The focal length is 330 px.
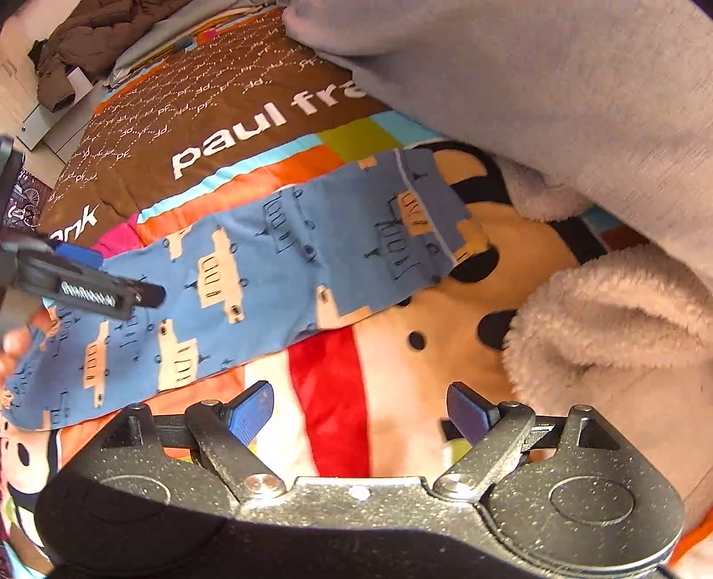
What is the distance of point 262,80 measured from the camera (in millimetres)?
452

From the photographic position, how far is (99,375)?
264 millimetres

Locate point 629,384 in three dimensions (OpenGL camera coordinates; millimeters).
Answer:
(177, -51, -163)

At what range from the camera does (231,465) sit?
0.199 ft

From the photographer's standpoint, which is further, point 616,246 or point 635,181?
point 616,246

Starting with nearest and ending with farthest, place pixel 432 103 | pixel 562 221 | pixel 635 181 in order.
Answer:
pixel 635 181
pixel 562 221
pixel 432 103

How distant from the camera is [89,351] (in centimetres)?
28.0

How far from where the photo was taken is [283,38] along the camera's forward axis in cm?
53.5

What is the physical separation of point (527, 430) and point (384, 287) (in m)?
0.181

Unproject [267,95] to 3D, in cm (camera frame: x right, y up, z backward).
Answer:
(-14.3, 32.3, -42.2)

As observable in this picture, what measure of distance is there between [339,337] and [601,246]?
0.772 feet

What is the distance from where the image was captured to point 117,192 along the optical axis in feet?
1.342

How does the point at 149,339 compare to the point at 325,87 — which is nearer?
the point at 149,339

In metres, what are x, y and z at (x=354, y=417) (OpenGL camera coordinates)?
(-0.004, -0.075, -0.218)

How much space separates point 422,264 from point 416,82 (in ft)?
0.689

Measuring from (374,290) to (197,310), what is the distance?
159 mm

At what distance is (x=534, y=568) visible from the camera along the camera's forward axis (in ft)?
0.108

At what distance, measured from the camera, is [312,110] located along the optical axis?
14.75 inches

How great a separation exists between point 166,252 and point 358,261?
20.9 cm

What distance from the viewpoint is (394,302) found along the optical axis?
9.58 inches

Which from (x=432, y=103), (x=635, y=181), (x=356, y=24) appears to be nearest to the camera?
(x=635, y=181)

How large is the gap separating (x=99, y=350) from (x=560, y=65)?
0.468 metres

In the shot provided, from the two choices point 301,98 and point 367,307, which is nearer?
point 367,307
